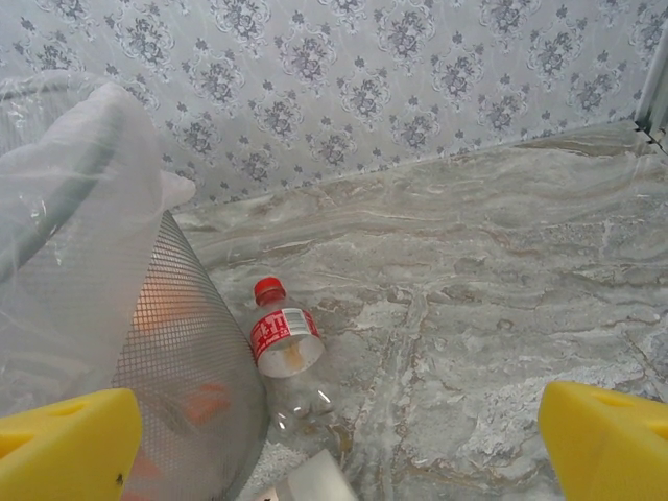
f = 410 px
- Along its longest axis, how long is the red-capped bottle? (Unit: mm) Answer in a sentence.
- From one end to the other, the red-capped bottle is roughly 146 millimetres.
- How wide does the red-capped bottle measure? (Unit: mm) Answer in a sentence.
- In reality, the red-capped bottle is 63 millimetres wide.
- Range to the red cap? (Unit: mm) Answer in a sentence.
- The camera sees the red cap at a depth of 422 millimetres.
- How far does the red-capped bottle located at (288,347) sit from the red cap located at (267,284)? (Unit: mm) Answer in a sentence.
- The vector from the red cap located at (267,284) to the red-capped bottle located at (288,347) has a length of 84 millimetres.
